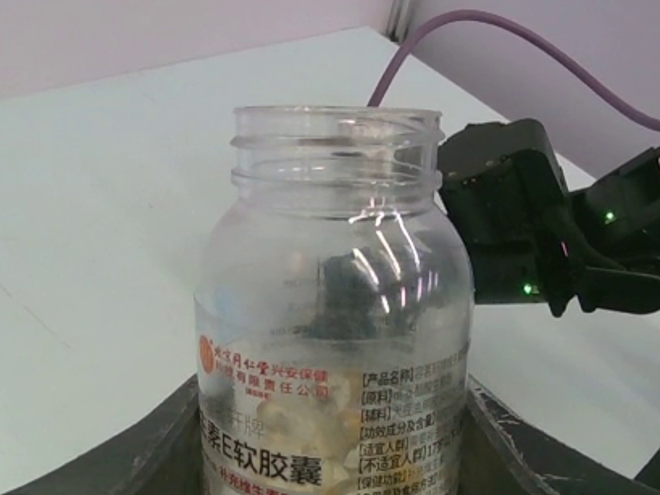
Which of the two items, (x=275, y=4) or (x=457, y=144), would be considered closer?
(x=457, y=144)

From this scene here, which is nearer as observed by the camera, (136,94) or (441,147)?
(441,147)

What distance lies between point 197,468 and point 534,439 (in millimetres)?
61

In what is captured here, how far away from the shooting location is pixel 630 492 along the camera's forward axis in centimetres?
7.6

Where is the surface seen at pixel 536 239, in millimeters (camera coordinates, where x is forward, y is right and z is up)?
(387, 127, 5)

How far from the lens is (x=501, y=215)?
0.372 meters

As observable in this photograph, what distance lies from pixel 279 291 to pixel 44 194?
22.27 inches

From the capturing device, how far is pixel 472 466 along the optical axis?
0.110 metres

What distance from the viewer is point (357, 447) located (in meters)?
0.101

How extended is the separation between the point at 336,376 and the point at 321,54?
33.95 inches

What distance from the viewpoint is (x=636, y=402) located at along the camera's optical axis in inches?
21.60

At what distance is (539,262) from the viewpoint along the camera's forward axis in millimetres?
394

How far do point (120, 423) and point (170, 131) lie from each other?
1.197 feet

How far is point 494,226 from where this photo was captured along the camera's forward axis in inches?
14.80

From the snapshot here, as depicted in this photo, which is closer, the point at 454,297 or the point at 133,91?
the point at 454,297

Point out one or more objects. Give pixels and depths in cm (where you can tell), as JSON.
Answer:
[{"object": "clear bottle", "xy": [334, 223]}, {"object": "pills", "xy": [305, 457], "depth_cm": 10.1}]

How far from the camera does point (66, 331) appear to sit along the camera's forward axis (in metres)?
0.494

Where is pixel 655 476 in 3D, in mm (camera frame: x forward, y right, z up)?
(500, 270, -189)
